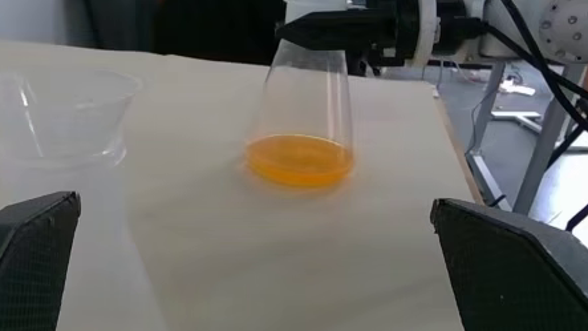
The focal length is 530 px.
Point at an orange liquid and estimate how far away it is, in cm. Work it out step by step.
Location: (295, 158)
Edges: (247, 160), (353, 160)
Span in pixels = 353 - 247 = 106 px
Real span: about 8.3 cm
Depth = focal length * real span / span in pixels = 530 * 8.3 / 106 = 41.5 cm
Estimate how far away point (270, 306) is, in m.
0.284
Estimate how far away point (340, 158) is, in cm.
40.3
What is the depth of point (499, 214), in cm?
8.6
